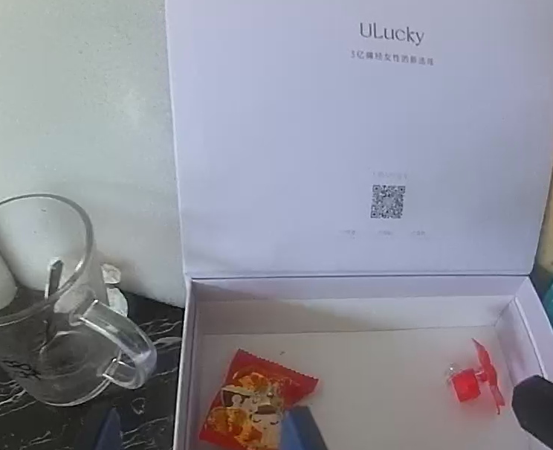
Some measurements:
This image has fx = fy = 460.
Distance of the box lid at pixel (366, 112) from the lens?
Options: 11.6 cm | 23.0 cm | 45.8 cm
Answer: 23.0 cm
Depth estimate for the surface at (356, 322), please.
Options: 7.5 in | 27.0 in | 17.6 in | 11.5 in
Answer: 11.5 in
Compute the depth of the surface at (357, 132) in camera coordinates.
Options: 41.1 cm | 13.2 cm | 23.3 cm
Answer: 23.3 cm
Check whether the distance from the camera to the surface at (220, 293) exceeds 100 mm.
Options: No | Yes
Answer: Yes
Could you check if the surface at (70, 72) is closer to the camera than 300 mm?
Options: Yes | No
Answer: Yes
